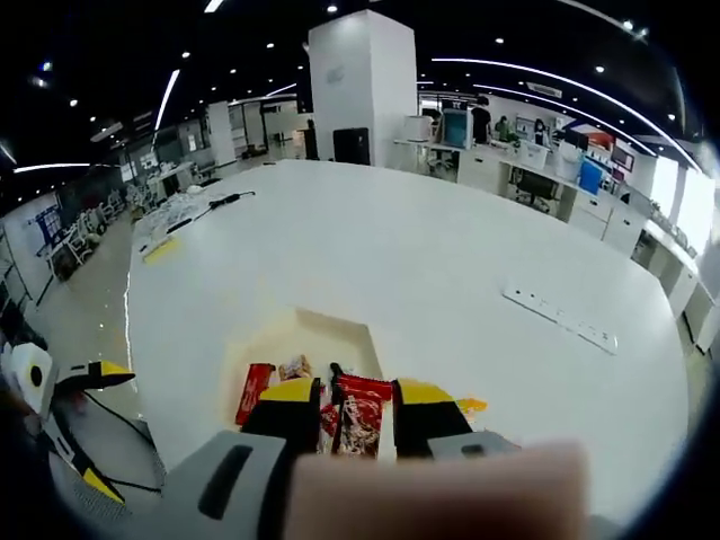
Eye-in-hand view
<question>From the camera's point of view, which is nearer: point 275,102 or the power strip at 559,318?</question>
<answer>the power strip at 559,318</answer>
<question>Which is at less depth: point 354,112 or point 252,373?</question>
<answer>point 252,373</answer>
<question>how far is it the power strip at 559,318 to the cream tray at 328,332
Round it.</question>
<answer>~41cm</answer>
